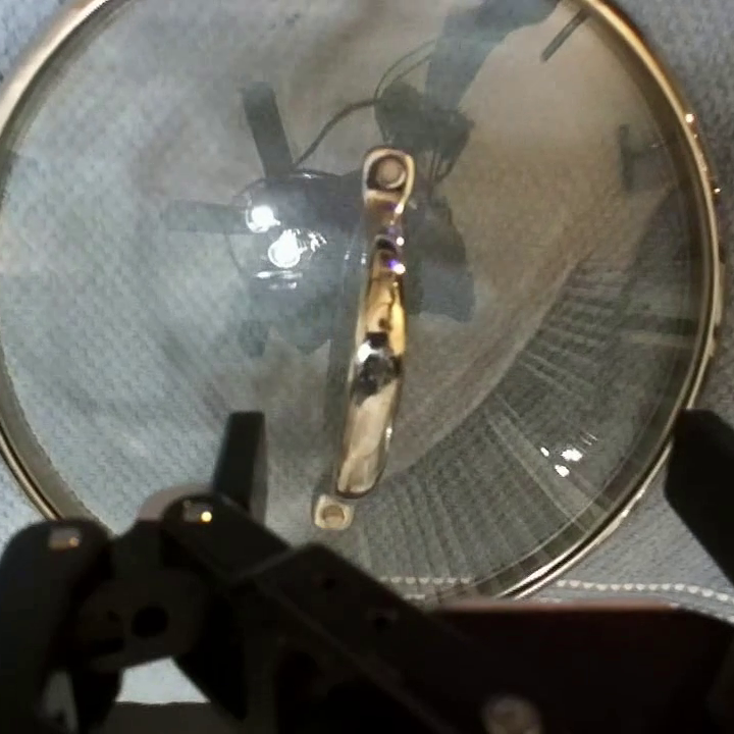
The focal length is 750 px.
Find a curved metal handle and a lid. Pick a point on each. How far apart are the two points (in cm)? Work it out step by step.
Curved metal handle: at (374, 380), depth ≈ 19.0 cm
Lid: at (166, 246), depth ≈ 24.3 cm
Difference in the image plane ≈ 7.8 cm
Depth difference = 24.3 - 19.0 = 5.3 cm
Distance = √(difference in the image plane² + depth difference²) = √(7.8² + 5.3²) = 9.4 cm
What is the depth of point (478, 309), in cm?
25.6
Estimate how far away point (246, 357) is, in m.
0.257
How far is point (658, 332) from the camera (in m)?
0.261
